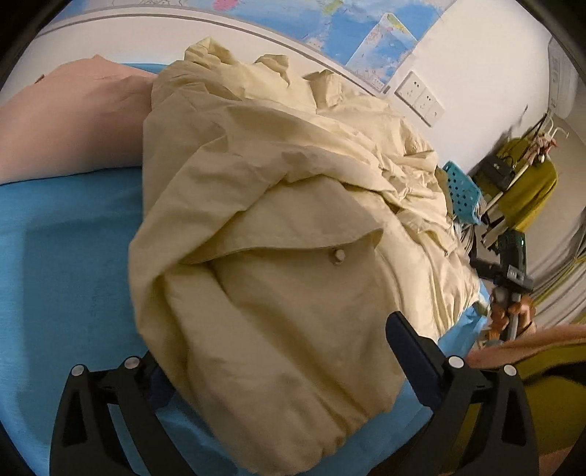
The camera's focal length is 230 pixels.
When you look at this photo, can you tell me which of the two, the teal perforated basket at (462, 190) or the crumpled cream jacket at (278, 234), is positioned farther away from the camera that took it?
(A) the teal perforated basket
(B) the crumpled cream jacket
(A) the teal perforated basket
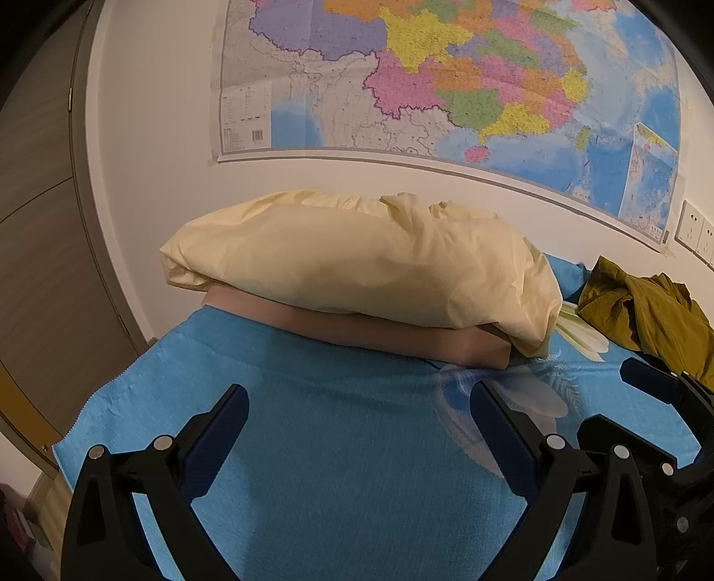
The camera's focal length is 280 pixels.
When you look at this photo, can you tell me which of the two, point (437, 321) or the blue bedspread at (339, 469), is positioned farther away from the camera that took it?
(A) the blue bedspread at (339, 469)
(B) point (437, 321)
(B) point (437, 321)
